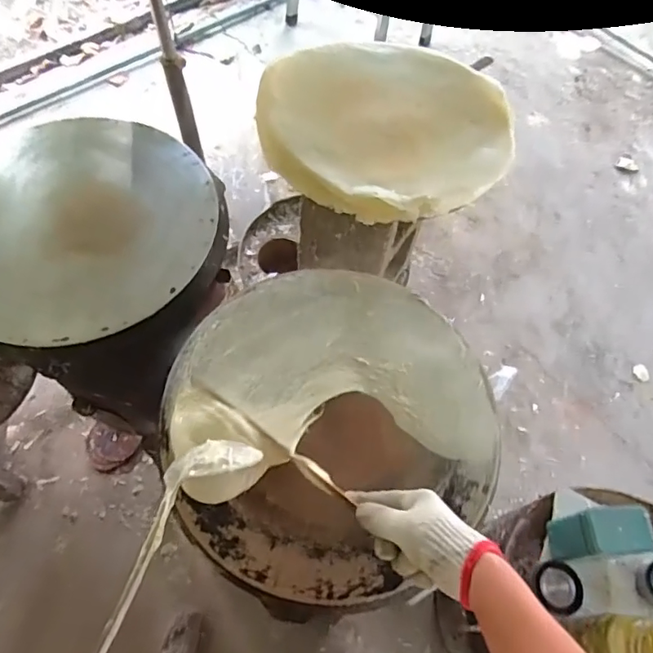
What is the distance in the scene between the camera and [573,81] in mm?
2334

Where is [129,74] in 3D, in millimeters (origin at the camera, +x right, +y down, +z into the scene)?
(-842, -1075, 2210)

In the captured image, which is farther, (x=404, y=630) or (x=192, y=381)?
(x=404, y=630)

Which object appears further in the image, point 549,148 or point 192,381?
point 549,148

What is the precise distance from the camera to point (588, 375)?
1582 mm

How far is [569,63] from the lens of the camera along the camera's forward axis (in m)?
2.390

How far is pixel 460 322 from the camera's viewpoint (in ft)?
5.557

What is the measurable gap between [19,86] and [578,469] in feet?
8.291

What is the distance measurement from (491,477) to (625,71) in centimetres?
252.8

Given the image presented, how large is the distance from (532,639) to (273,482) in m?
0.292

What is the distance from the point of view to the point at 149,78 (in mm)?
2167

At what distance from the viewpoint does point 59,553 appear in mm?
1303

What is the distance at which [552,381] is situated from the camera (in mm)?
1551

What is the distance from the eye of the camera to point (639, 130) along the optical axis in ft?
7.263

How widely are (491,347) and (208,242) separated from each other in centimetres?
115.3

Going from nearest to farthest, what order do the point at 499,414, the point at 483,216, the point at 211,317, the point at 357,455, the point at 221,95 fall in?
the point at 357,455, the point at 211,317, the point at 499,414, the point at 483,216, the point at 221,95

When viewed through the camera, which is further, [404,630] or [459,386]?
[404,630]

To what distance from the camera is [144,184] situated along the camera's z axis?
2.521ft

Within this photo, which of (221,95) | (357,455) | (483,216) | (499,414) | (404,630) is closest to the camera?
(357,455)

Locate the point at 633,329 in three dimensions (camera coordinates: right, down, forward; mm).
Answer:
(1023, 10, 1727)

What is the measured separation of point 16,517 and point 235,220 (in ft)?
3.565

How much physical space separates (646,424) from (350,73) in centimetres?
132.1

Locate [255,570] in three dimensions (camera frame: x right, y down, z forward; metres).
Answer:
(-0.074, 0.254, 0.539)
